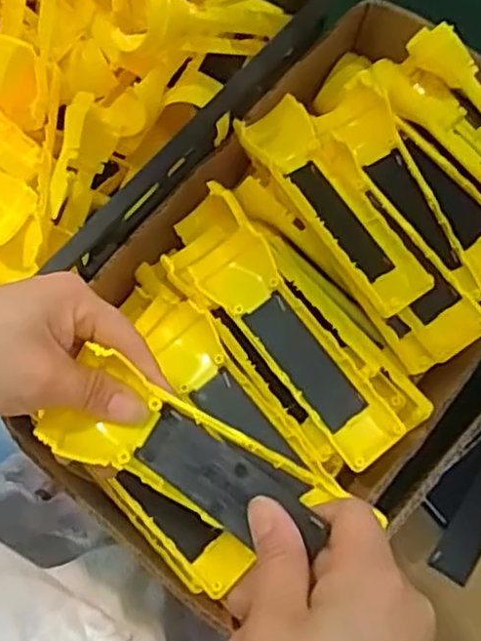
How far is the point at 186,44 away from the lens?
1.603 feet

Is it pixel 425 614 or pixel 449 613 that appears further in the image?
pixel 449 613

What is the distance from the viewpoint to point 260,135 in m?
0.500

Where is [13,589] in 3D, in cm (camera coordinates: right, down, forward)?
(-8.5, 10.0, 26.8)

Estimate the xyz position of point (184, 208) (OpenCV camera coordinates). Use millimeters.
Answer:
(-40, -80, 501)

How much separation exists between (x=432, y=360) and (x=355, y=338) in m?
0.052

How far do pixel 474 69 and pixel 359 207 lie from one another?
13.7 centimetres

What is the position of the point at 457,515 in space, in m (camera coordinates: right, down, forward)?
(0.153, 0.137, 0.531)

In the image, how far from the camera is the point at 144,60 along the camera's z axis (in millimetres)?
468

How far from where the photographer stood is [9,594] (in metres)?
0.264

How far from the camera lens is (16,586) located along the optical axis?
0.887 ft

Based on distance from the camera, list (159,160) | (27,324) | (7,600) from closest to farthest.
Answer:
1. (7,600)
2. (27,324)
3. (159,160)

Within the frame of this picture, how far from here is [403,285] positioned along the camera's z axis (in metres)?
0.474

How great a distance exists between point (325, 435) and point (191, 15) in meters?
0.288

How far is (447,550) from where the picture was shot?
522mm

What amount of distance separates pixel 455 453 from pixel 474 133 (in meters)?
0.238

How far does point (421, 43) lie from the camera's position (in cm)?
52.6

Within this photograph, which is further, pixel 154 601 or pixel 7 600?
pixel 154 601

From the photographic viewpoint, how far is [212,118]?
458 millimetres

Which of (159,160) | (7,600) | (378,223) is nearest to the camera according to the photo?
(7,600)

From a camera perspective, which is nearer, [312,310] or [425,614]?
[425,614]

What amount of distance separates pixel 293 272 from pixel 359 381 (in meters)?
0.082
